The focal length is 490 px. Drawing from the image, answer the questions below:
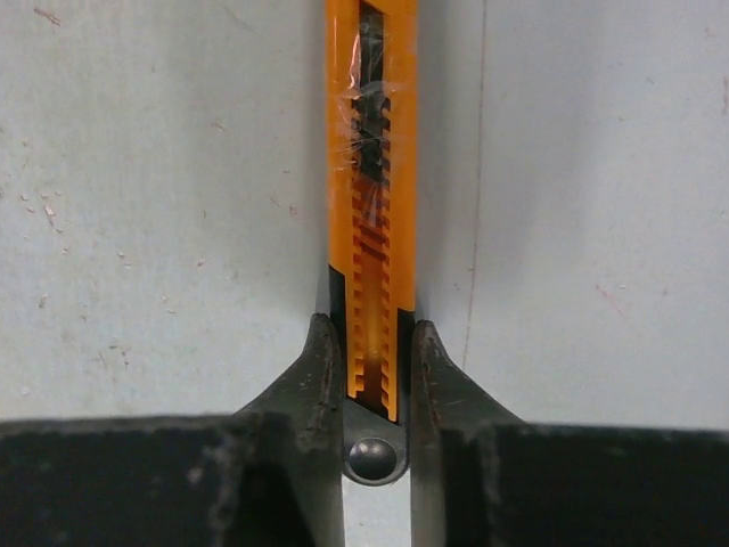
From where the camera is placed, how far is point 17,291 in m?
0.160

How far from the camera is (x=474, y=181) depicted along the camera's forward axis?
142 millimetres

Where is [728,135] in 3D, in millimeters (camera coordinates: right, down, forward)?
(104, -40, 135)

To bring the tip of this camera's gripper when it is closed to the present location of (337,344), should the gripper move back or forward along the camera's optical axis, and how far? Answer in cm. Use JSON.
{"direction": "back", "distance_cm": 2.2}

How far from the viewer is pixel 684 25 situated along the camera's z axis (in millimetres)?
128

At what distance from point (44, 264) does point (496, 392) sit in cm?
14.9

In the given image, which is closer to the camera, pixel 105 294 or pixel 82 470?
pixel 82 470

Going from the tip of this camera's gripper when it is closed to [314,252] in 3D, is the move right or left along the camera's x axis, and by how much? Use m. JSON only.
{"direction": "left", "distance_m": 0.020}

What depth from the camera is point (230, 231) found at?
0.150 metres

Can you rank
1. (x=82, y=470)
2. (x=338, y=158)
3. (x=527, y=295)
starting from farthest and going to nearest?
(x=527, y=295) > (x=338, y=158) > (x=82, y=470)

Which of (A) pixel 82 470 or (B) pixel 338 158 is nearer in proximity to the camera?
(A) pixel 82 470

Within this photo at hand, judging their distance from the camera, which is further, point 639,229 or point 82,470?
point 639,229

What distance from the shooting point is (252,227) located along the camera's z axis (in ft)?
0.491

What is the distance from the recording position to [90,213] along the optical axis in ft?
0.498

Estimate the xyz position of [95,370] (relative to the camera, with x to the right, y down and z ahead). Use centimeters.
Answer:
(-8.9, 3.2, 16.5)

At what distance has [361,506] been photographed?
17.3cm

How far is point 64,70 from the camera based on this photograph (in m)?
0.141

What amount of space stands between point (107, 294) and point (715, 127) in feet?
0.621

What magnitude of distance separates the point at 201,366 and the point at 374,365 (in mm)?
61

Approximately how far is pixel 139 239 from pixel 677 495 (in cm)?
15.3

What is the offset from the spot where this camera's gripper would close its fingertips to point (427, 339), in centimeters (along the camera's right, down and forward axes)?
(1.1, -0.1, -2.5)

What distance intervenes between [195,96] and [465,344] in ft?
0.359

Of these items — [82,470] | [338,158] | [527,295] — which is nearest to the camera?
[82,470]

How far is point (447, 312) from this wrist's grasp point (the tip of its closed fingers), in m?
0.022

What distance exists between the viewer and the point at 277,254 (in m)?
0.151

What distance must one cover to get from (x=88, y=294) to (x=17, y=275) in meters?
0.023

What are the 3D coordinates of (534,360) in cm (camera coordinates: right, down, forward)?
(5.5, 2.8, 15.5)
